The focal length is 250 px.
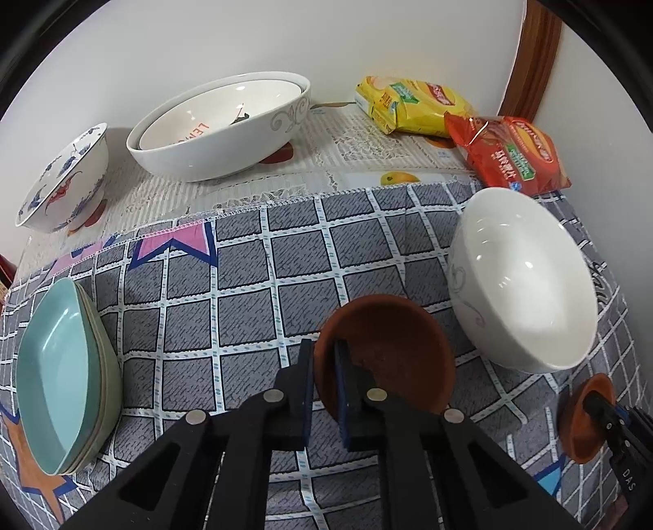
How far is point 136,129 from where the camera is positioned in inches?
6.99

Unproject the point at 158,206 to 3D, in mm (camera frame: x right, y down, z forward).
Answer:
(-163, -77, 203)

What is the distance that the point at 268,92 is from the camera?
0.236 metres

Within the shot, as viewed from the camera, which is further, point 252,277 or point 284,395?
point 252,277

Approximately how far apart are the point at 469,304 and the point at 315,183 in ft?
0.493

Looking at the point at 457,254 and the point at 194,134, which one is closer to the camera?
the point at 457,254

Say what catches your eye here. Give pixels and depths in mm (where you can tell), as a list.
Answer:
- blue-and-red patterned bowl [65, 179]
- brown clay bowl [391, 350]: 126 mm

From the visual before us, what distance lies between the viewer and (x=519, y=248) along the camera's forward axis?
143 mm

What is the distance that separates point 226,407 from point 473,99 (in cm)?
58.5

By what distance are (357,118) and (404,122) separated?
0.079 metres

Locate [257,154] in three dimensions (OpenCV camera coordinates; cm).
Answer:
(-5.5, -11.0, 18.7)

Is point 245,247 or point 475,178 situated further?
point 475,178

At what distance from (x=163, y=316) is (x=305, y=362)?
4.67 inches

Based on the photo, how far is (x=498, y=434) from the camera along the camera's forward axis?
10.6 centimetres

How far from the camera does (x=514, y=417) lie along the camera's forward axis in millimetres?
105

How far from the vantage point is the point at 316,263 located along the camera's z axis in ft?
0.553

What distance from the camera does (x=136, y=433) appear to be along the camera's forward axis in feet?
0.340

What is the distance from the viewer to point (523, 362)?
89 mm
